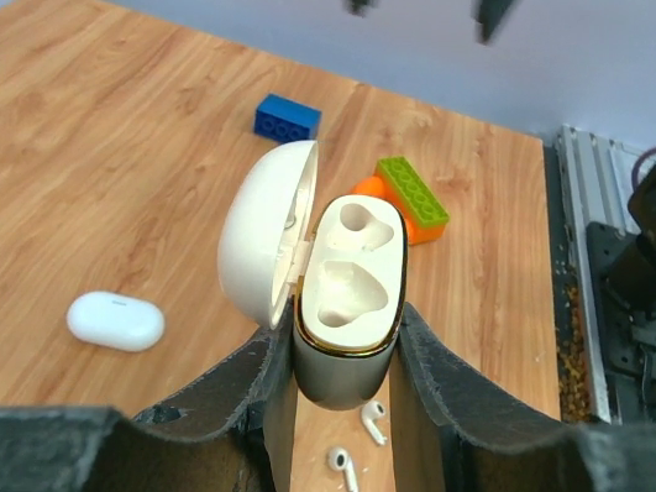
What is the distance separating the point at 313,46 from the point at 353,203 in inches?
26.96

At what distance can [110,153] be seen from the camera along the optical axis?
1.743ft

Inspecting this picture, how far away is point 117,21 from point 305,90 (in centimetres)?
26.3

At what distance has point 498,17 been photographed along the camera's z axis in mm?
149

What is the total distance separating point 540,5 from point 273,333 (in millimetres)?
680

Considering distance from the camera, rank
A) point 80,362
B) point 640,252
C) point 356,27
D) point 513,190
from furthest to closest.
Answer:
point 356,27
point 513,190
point 640,252
point 80,362

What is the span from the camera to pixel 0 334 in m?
0.385

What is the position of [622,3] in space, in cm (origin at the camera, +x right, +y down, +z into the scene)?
(35.6, -29.4, 62.6)

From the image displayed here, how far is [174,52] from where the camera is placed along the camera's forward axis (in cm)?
68.0

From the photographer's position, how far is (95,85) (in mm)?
602

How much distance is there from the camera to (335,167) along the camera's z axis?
0.584 metres

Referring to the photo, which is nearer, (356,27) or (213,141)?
(213,141)

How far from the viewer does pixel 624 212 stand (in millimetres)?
632

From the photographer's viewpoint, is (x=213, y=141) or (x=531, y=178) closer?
(x=213, y=141)

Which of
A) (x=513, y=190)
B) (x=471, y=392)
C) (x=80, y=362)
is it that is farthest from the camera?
(x=513, y=190)

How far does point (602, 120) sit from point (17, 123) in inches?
28.21

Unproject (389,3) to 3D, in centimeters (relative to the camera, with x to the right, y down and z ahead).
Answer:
(8.1, -31.7, 69.2)

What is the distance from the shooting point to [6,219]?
454mm

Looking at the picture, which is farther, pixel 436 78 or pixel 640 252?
pixel 436 78

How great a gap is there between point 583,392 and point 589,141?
1.365ft

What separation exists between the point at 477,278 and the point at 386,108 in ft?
0.932

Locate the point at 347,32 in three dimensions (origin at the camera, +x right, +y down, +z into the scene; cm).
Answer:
(2.8, -29.3, 73.4)

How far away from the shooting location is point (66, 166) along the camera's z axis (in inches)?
20.03
